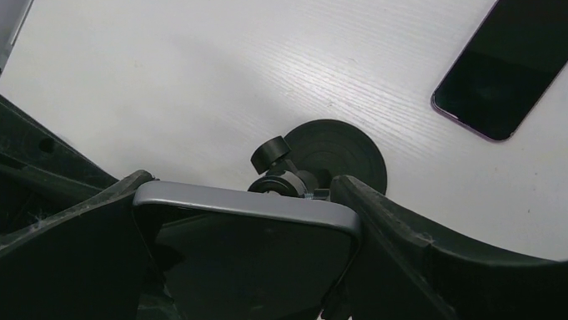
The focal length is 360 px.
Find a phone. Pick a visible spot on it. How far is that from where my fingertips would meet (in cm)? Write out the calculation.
Where the fingertips would meet: at (245, 180), depth ≈ 14.9 cm
Phone: at (550, 7), depth ≈ 29.4 cm
Ahead = object depth - fingertip depth = 29.4 - 14.9 = 14.5 cm
Right of the fingertips ≈ 24.9 cm
Down from the fingertips ≈ -12.4 cm
Straight-line distance = sqrt(ahead^2 + right^2 + down^2) = sqrt(14.5^2 + 24.9^2 + (-12.4)^2) = 31.4 cm
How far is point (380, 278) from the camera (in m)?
0.10
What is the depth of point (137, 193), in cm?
11.2
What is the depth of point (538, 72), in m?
0.29
